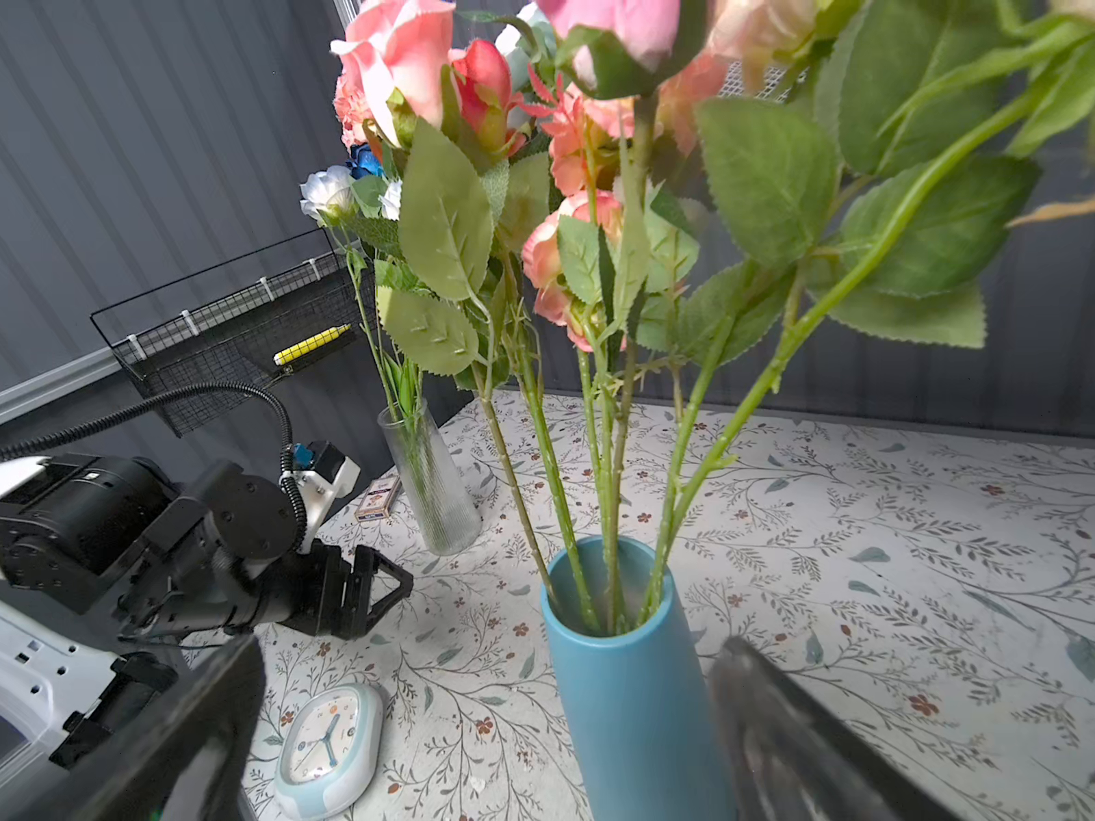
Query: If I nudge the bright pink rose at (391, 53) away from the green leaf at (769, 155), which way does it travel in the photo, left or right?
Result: left
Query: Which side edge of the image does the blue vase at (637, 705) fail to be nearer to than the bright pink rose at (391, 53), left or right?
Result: left
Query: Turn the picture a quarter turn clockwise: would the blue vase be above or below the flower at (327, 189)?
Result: below
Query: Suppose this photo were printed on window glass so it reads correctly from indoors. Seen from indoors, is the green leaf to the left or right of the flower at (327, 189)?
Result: right
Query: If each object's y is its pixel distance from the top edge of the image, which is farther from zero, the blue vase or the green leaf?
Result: the blue vase
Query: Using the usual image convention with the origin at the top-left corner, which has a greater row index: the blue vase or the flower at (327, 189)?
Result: the blue vase
